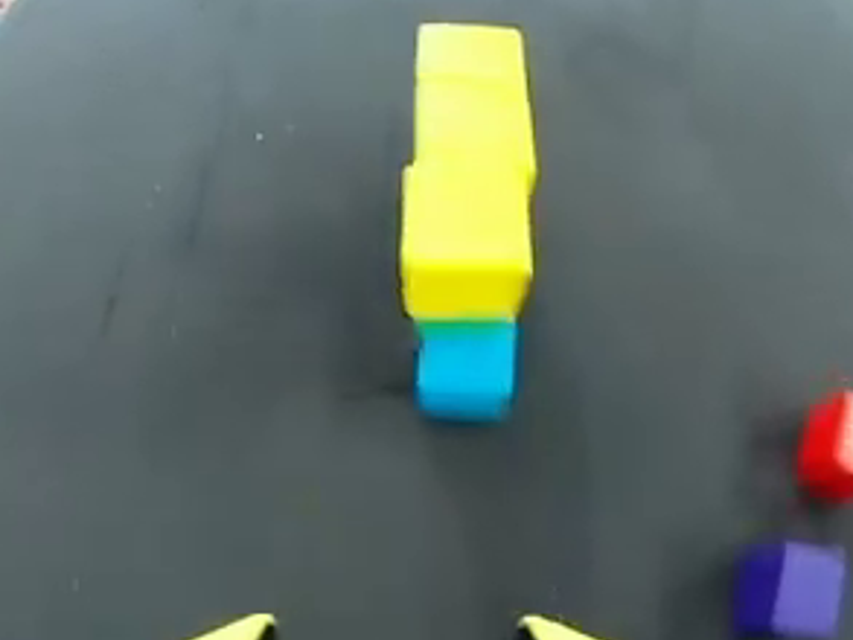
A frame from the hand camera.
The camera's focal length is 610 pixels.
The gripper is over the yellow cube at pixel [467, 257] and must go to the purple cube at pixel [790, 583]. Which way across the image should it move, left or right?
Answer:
Right.
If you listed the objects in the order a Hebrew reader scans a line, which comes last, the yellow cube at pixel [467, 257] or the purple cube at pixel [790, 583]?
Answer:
The yellow cube.
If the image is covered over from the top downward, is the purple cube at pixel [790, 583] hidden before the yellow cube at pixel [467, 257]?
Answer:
No.
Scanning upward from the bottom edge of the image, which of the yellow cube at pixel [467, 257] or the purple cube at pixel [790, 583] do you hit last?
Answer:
The yellow cube.
